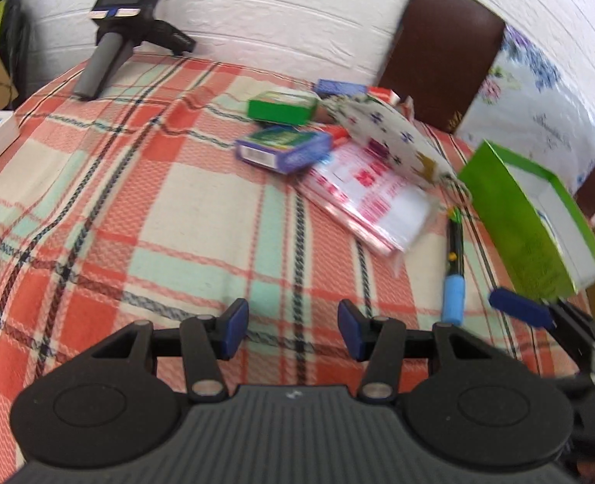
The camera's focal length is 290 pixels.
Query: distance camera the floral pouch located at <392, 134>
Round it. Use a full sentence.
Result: From where the picture was taken, the floral pouch located at <392, 134> is about 23 cm away.
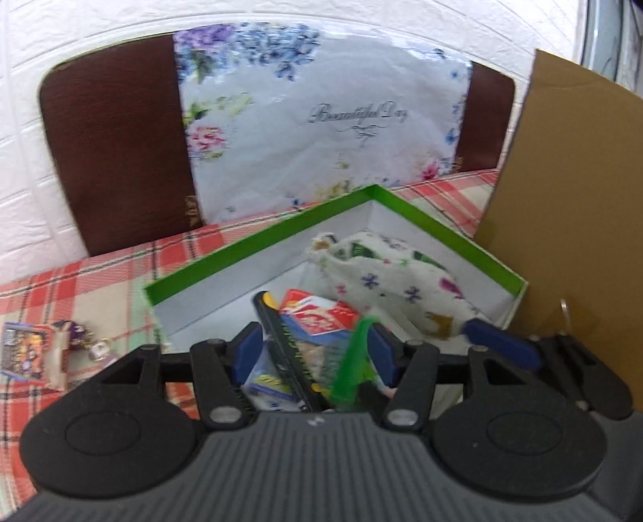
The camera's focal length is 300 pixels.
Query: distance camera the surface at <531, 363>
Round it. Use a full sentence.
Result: From where the picture was taken, the surface at <531, 363> is about 13 cm away.
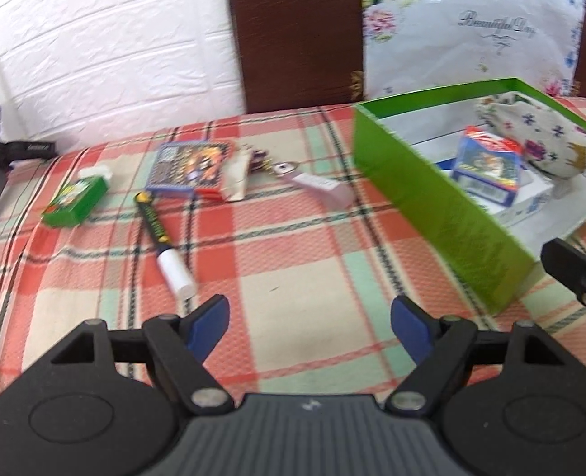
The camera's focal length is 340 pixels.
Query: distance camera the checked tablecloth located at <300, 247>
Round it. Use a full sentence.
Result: From where the picture was taken, the checked tablecloth located at <300, 247> is about 27 cm away.
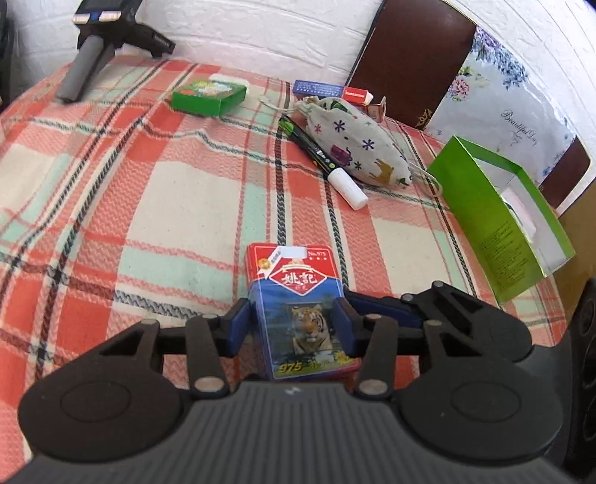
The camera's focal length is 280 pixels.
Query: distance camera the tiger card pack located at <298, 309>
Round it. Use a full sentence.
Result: From where the picture was taken, the tiger card pack located at <298, 309> is about 15 cm away.
